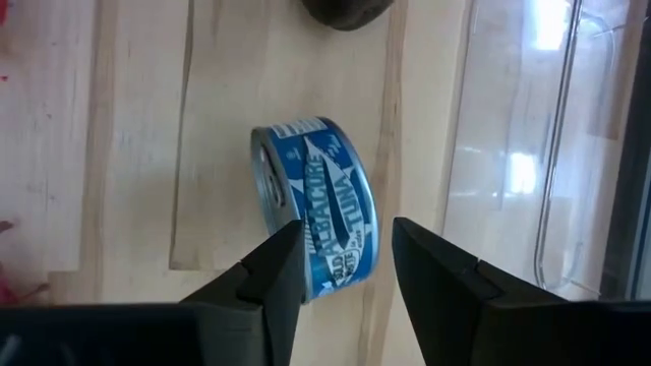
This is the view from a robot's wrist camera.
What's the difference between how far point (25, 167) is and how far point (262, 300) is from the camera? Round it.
Looks like 10 centimeters.
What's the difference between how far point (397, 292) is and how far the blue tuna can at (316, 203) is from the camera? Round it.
Looks like 11 centimeters.
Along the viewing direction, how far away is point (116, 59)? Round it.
Depth: 17 centimeters.
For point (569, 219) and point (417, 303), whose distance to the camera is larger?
The farther one is point (569, 219).
